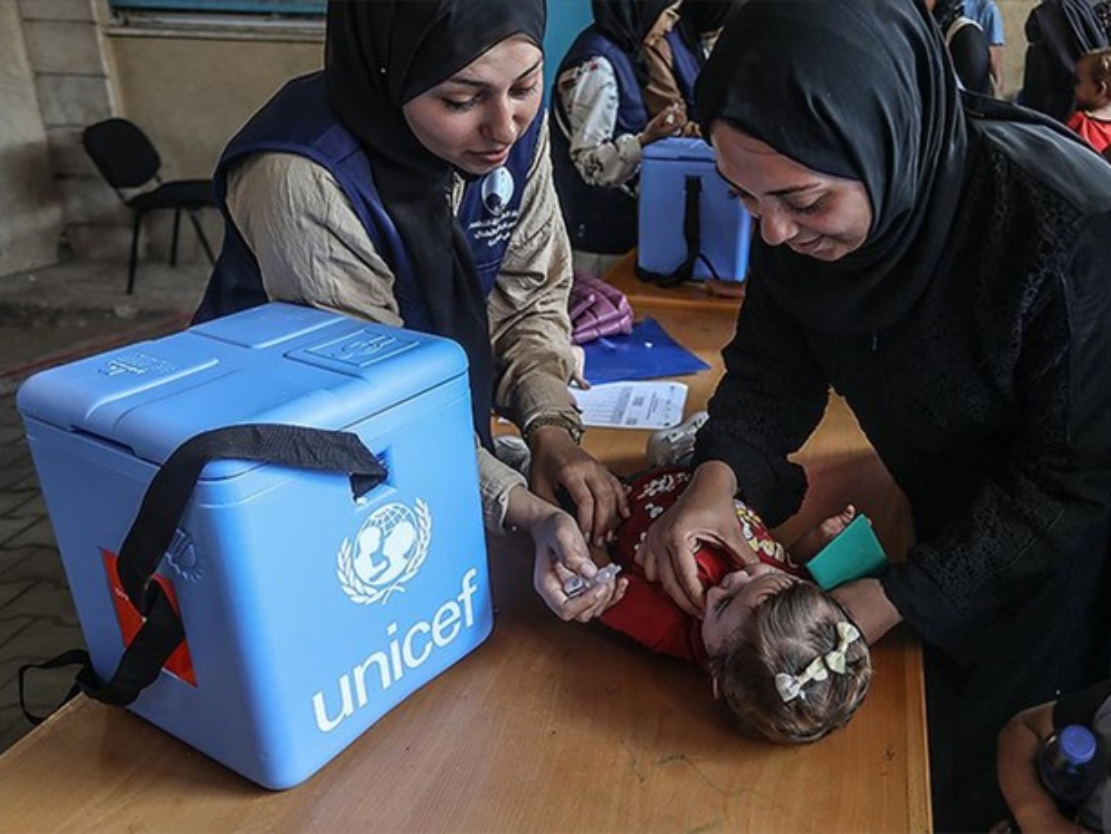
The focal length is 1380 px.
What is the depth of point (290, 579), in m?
1.277
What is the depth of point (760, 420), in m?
1.830
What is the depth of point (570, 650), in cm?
158.7
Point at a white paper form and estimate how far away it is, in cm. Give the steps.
Pixel: (632, 404)
Edge pixels: (578, 406), (684, 402)
Span in pixels = √((684 - 578)² + (406 - 402)²) = 106 px
True span ≈ 17.0 cm
Distance from the camera = focal length · true span / span in pixels = 1380 · 17.0 / 106 = 221.3 cm
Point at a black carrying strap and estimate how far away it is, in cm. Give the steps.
Pixel: (170, 514)
Edge pixels: (29, 713), (301, 427)
Span in pixels = √((301 - 29)² + (713 - 427)²) = 395 px
True span ≈ 35.6 cm
Distance from the camera = focal length · true span / span in pixels = 1380 · 35.6 / 395 = 124.4 cm
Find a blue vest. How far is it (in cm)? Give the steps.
Pixel: (359, 185)
Edge pixels: (218, 192), (518, 210)
Span in pixels = √((518 - 218)² + (210 - 192)²) = 301 px
True span ≈ 36.8 cm
Distance from the camera = focal length · true span / span in pixels = 1380 · 36.8 / 301 = 168.7 cm
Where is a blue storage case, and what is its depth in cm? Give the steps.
Pixel: (274, 532)
Edge pixels: (151, 344), (397, 702)
Span in pixels = √((397 - 151)² + (702 - 344)²) = 434 px
True span ≈ 42.0 cm
Distance from the camera = focal length · true span / span in pixels = 1380 · 42.0 / 434 = 133.5 cm
